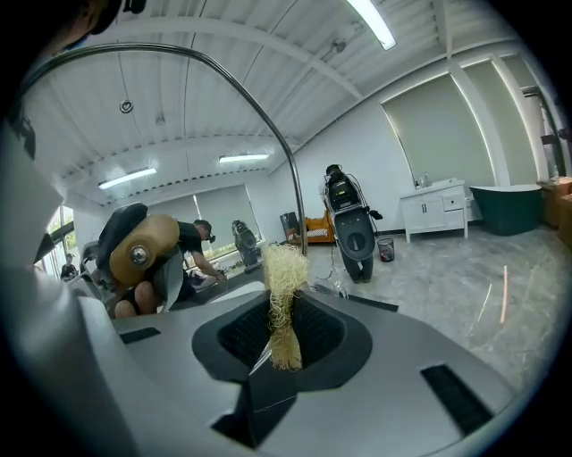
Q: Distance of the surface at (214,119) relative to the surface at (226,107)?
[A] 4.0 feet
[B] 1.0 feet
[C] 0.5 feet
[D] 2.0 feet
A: B
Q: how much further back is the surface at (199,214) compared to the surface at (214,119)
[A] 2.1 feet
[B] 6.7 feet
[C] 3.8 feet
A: B
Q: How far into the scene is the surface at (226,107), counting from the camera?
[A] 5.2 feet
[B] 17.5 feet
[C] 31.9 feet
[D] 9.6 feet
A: A
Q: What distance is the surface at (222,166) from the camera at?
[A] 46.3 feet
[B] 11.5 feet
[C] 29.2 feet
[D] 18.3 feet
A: B
